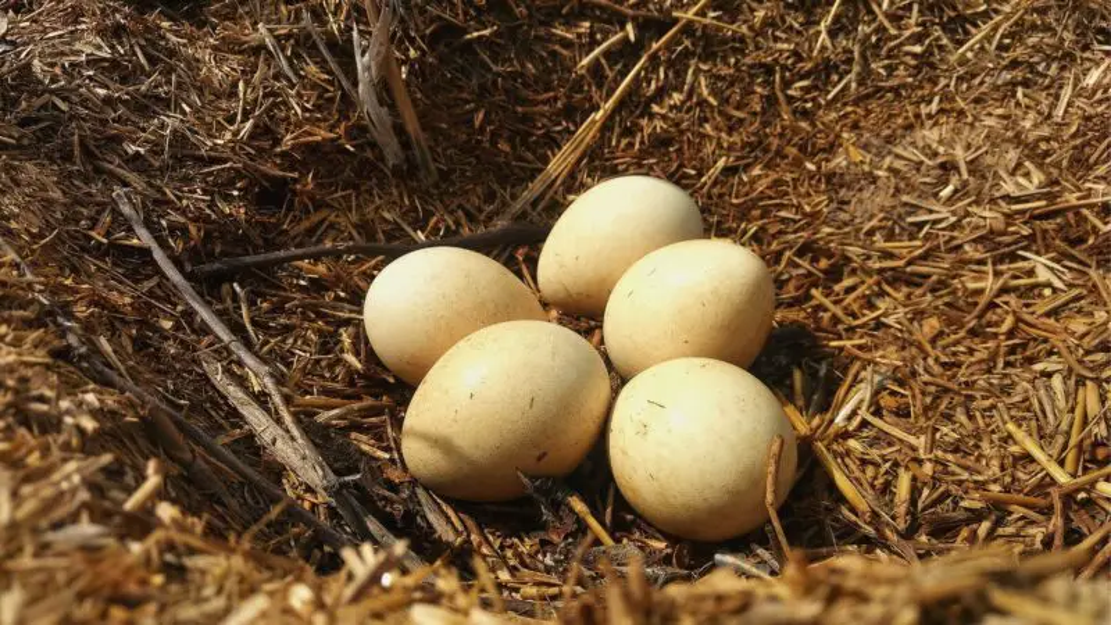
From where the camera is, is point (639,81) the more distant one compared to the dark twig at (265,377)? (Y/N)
Y
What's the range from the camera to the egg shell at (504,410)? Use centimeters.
~31.4 centimeters
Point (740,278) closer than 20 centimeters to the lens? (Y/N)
N
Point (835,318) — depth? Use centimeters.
~38.5 centimeters
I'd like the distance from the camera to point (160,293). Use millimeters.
~349 millimeters
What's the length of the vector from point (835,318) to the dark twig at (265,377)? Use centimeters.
~17.6 centimeters
